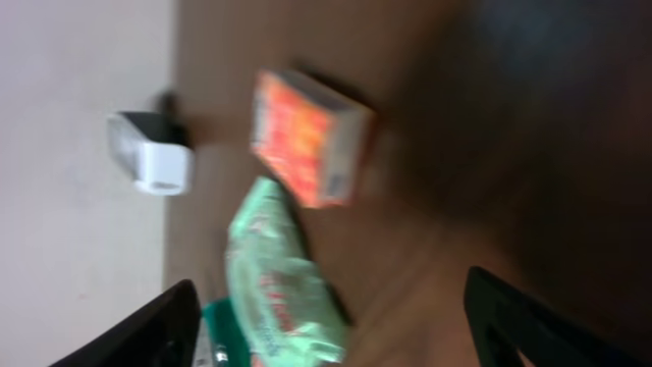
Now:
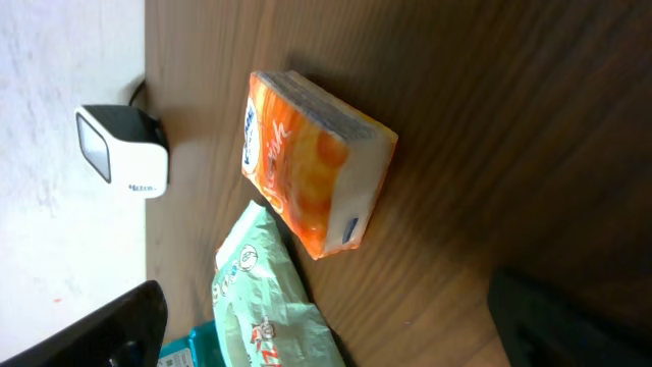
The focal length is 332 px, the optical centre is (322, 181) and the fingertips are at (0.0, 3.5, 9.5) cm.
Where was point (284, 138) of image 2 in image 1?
[286, 114]
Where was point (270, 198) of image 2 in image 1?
[276, 165]
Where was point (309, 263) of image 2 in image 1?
[309, 227]
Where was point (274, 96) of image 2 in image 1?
[279, 84]
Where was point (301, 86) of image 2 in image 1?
[299, 78]
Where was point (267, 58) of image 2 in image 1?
[274, 62]
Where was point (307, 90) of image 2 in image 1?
[304, 80]
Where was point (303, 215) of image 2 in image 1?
[301, 172]
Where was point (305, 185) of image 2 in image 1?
[302, 148]
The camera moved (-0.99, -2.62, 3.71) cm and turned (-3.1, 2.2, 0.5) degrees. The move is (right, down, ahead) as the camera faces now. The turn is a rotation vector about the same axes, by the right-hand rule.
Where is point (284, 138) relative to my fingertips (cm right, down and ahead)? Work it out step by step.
Match in image 1: (286, 114)
Lens distortion: small
Corrected for the turn = (286, 114) rotated by (3.1, -2.2, -0.5) degrees = (272, 95)
Parallax in y = 95 - 138 = -43 px
Pixels from centre = 95 - 181 = -86 px
Depth = (focal length * move down - pixels from centre * move ahead) / parallax = (332 * (-2.62) - (-86) * 3.71) / (-43) = (-869.84 - (-319.06)) / (-43) = -550.78 / (-43) = 12.8 cm
Right of the camera = (x - centre x) * depth / focal length = (284 - 322) * 12.8 / 332 = -1.5 cm
Down from the camera = (y - centre y) * depth / focal length = (138 - 181) * 12.8 / 332 = -1.7 cm
Offset = (right, down, depth) - fingertips = (-1.5, -1.7, 12.8) - (0.0, 3.5, 9.5) = (-1.5, -5.2, 3.3) cm
Between the fingers? no
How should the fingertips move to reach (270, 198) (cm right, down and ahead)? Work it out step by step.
Match in image 1: (276, 165)
Lens distortion: small
Corrected for the turn = (276, 165) rotated by (3.1, -2.2, -0.5) degrees = (262, 147)
Parallax in y = 147 - 198 = -51 px
Pixels from centre = 147 - 181 = -34 px
Depth = (focal length * move down - pixels from centre * move ahead) / parallax = (332 * (-2.62) - (-34) * 3.71) / (-51) = (-869.84 - (-126.14)) / (-51) = -743.7 / (-51) = 14.6 cm
Right of the camera = (x - centre x) * depth / focal length = (270 - 322) * 14.6 / 332 = -2.3 cm
Down from the camera = (y - centre y) * depth / focal length = (198 - 181) * 14.6 / 332 = 0.7 cm
Offset = (right, down, depth) - fingertips = (-2.3, 0.7, 14.6) - (0.0, 3.5, 9.5) = (-2.3, -2.8, 5.1) cm
Between the fingers? no
